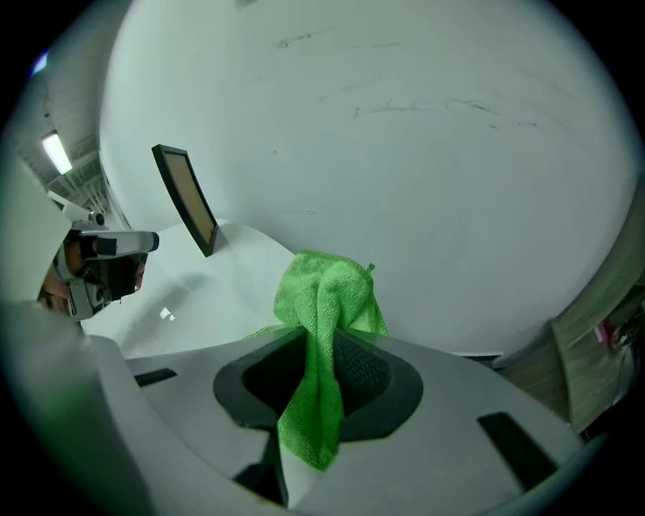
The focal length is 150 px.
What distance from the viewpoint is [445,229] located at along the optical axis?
22.1 centimetres

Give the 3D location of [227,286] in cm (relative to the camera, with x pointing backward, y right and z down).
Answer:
(-18.5, -13.0, 4.3)

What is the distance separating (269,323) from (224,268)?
0.448 ft

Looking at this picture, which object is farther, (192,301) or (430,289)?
(430,289)

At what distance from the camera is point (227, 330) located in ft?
0.450

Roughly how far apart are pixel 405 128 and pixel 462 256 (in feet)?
0.814

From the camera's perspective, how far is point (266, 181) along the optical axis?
0.957ft

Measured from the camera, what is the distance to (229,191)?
0.345 m

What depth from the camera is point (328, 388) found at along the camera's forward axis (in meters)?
0.094

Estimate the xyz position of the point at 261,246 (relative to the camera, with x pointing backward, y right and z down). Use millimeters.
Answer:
(-243, -102, -15)

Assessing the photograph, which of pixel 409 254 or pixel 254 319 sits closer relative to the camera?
pixel 254 319

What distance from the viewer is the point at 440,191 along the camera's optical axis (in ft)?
0.624

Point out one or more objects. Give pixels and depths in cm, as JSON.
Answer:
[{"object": "cloth", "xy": [325, 302], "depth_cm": 11.1}]

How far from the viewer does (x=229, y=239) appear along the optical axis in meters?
0.284

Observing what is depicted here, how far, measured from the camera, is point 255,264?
8.26 inches

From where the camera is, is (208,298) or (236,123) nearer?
(208,298)

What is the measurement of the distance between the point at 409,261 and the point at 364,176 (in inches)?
7.47

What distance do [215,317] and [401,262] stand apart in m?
0.332
